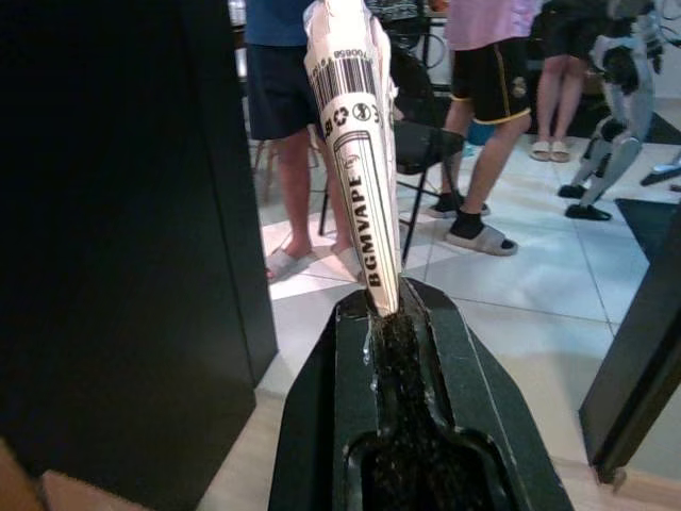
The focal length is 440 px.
Q: Along the viewing direction, how far away is the point at (293, 217)? Roughly is fine.
A: 1423 millimetres
Q: Give me the depth of the point at (310, 257). Roughly is fine.
A: 1522 millimetres
Q: Point to a flat white wrapper.
A: (360, 137)
